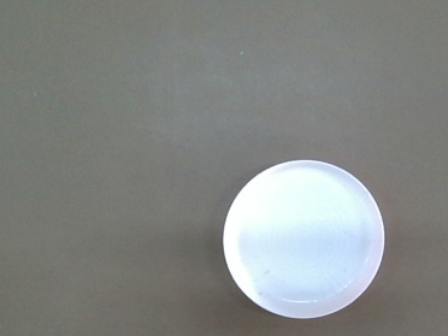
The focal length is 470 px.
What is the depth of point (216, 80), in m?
0.526
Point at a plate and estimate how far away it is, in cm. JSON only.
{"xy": [302, 227], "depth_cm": 54.7}
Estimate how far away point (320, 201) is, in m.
0.540
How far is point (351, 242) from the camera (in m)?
0.548
